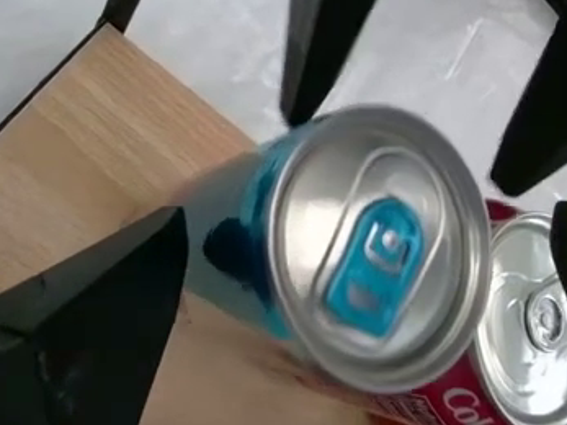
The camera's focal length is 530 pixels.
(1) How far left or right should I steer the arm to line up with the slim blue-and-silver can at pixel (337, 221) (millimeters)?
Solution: Left: 7 millimeters.
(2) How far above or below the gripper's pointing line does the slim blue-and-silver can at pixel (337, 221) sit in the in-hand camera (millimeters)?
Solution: Up: 9 millimeters.
